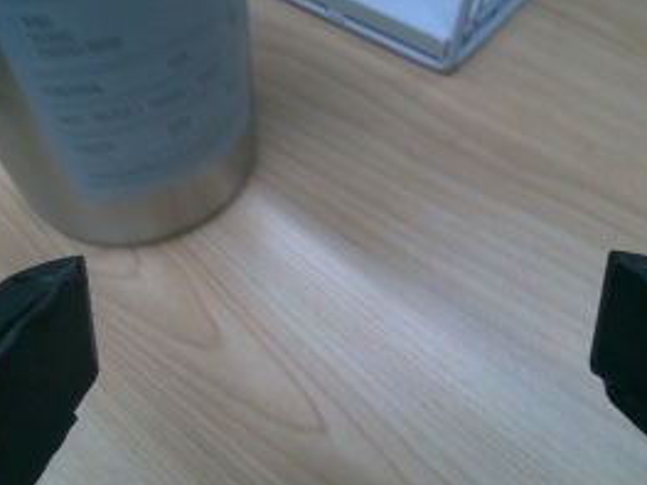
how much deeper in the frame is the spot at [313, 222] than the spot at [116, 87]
around 6.3 cm
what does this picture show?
a gripper's two black fingers are over a light wood-grain surface, with a metallic cylindrical container with a printed label at the upper left and part of a clear-edged object at the top.
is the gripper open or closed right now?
it's open, with its fingers wide apart.
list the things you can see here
labelled metallic cylinder, clear-edged object, wood-grain surface, black gripper fingers
